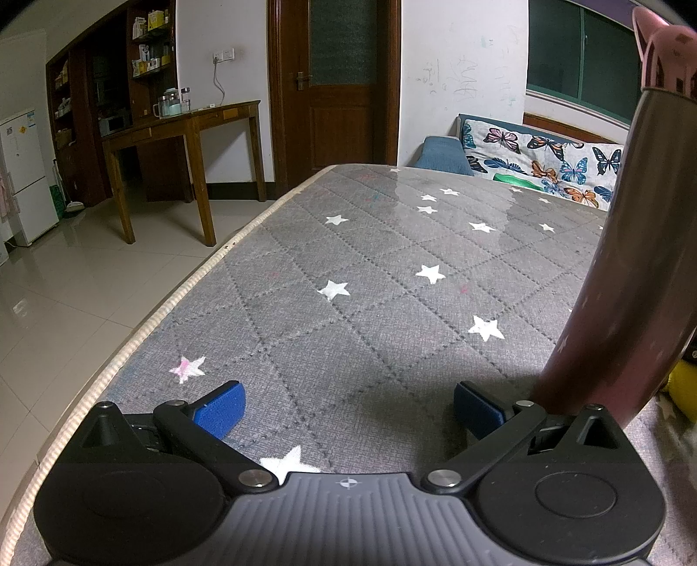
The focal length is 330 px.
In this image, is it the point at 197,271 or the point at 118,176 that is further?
the point at 118,176

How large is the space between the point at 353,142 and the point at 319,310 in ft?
7.511

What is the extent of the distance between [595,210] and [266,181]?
2226 mm

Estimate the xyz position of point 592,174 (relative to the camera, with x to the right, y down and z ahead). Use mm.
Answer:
(1395, -761, 1374)

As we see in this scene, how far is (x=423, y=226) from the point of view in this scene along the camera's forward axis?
30.5cm

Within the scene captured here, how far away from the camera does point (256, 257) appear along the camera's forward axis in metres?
0.256

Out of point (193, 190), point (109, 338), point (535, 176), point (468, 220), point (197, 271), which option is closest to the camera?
point (197, 271)

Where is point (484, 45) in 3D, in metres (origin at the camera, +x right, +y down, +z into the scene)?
(0.773, -1.505, 1.295)

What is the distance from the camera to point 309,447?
5.15 inches

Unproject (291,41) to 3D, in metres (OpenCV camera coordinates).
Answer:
(-0.400, -1.793, 1.622)

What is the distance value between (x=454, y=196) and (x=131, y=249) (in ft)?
6.749

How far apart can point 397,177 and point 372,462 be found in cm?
40.9

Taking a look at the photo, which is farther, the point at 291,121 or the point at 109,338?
the point at 291,121

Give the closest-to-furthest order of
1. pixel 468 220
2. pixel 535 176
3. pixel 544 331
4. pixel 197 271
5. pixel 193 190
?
1. pixel 544 331
2. pixel 197 271
3. pixel 468 220
4. pixel 535 176
5. pixel 193 190

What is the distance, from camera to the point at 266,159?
6.918 feet

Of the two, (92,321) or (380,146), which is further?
(380,146)

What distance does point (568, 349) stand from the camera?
0.117 meters

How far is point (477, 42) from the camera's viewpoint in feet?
4.258

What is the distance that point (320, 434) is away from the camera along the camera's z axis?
0.136 meters

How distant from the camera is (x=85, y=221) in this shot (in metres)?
2.258

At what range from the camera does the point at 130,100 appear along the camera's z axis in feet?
6.248

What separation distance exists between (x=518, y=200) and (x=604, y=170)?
1709 millimetres

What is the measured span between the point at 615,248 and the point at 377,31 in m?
2.361
